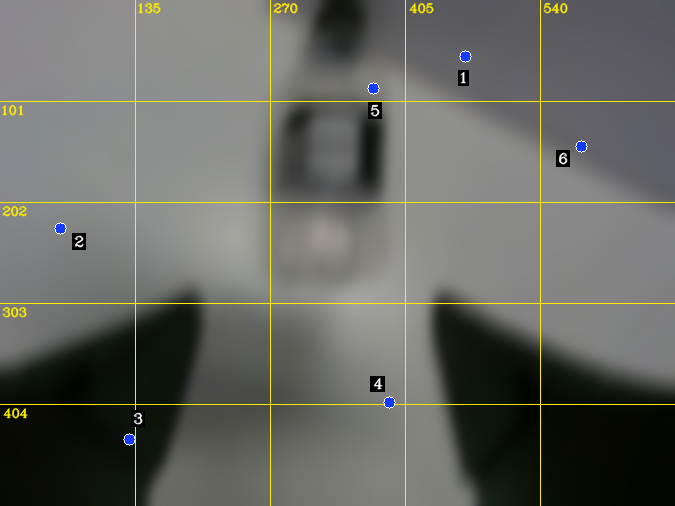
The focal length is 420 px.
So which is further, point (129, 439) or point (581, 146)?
point (581, 146)
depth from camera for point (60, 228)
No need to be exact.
roughly 23 cm
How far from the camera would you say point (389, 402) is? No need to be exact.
roughly 25 cm
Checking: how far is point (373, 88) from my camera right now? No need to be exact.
roughly 22 cm
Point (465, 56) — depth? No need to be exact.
roughly 24 cm
